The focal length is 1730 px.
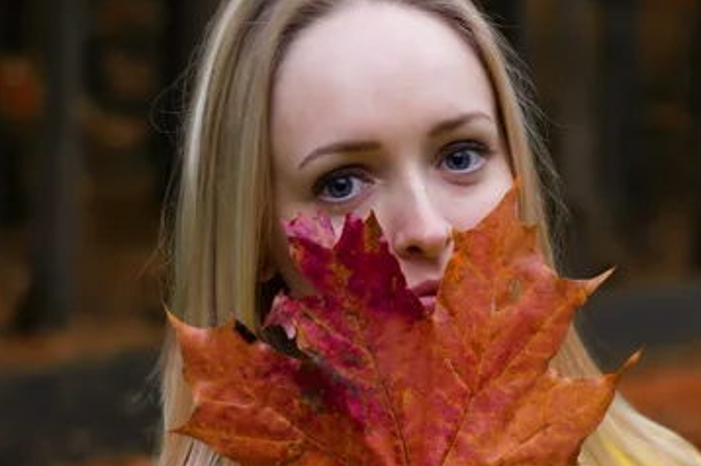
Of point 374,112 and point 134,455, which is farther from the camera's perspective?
point 134,455

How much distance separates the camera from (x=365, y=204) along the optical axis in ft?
5.61

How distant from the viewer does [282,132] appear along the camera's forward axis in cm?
180

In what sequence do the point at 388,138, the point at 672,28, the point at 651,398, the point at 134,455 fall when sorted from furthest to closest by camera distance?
1. the point at 672,28
2. the point at 651,398
3. the point at 134,455
4. the point at 388,138

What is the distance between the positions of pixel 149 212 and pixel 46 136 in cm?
514

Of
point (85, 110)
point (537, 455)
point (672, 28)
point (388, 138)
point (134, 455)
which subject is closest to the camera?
point (537, 455)

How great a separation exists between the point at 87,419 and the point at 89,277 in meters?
4.94

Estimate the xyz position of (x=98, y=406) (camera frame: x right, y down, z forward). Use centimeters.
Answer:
(-90, 62, 626)

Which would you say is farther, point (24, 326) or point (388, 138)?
point (24, 326)

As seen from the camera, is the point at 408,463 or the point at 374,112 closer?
the point at 408,463

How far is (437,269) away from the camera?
1.67m

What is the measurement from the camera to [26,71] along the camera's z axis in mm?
9183

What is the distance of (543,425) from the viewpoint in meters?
1.37

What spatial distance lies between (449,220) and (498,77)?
0.76ft

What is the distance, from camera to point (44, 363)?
20.1 ft

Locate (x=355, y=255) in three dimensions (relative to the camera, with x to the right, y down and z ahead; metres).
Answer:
(0.00, 0.02, 1.32)

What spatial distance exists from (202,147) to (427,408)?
650 mm

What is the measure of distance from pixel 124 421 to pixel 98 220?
5.63m

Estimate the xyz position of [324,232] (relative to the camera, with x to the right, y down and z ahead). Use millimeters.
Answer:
(-21, -1, 1387)

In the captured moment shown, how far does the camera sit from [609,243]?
9.00m

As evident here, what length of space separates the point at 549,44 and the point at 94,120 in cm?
412

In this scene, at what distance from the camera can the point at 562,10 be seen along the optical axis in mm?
8197

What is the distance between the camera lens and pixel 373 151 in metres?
1.70
